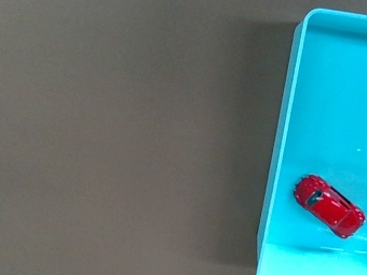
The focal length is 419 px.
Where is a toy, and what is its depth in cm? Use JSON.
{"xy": [329, 206], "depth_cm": 44.9}
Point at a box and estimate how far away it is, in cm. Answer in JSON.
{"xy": [278, 161], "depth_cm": 40.5}
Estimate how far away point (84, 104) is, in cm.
45.4
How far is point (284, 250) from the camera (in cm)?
49.1
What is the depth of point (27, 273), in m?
0.510
